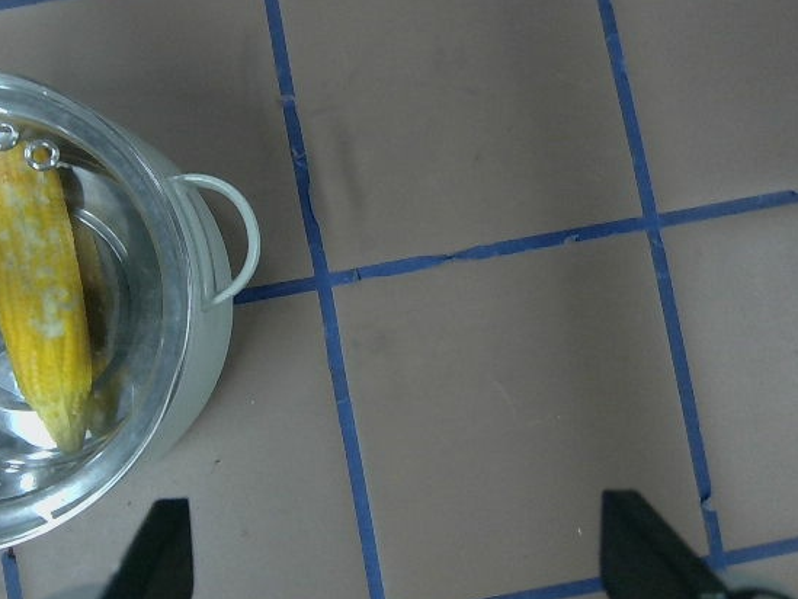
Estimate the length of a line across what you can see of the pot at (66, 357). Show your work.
Physical span ≈ 21.2 cm
Edges: (66, 98), (66, 519)
Span in the image = 519 − 98 = 421 px
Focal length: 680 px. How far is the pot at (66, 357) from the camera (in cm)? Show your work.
Distance from the camera = focal length × physical span ÷ span in the image = 680 × 21.2 ÷ 421 = 34.2 cm
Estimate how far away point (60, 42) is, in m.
0.482
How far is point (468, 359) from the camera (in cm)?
46.9
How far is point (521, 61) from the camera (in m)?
0.481
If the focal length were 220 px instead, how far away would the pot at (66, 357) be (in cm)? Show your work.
Distance from the camera = focal length × physical span ÷ span in the image = 220 × 21.2 ÷ 421 = 11.1 cm
